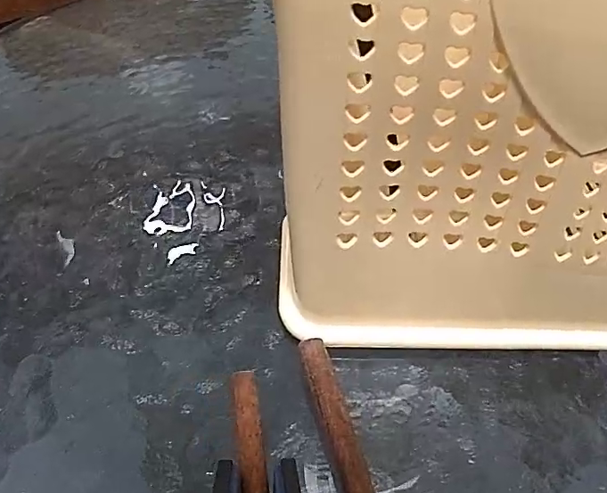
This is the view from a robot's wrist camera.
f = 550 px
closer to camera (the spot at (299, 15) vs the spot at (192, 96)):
The spot at (299, 15).
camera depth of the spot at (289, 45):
99 mm.
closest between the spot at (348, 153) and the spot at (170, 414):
The spot at (348, 153).
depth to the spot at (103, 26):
379 mm.
